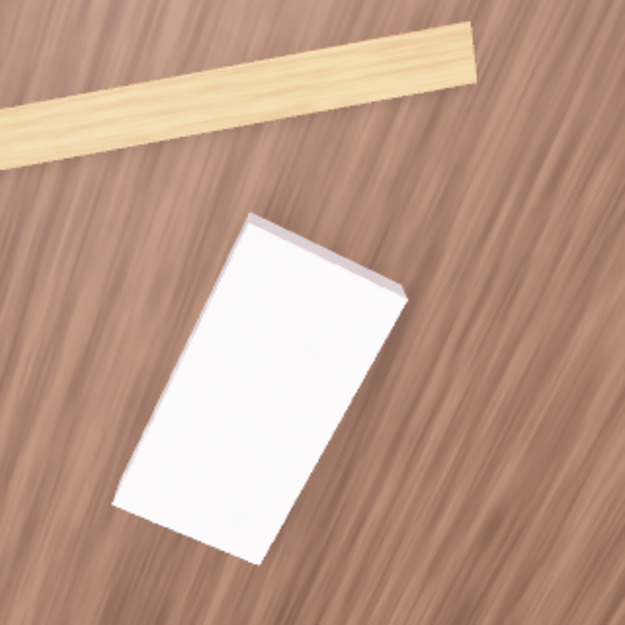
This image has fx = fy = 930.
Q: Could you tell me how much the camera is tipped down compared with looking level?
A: 72 deg.
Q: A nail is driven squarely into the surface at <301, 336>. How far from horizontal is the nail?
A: 90 deg.
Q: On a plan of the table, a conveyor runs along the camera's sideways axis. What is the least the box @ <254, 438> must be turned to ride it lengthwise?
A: 63 deg.
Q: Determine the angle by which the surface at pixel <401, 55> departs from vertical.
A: 90 deg.
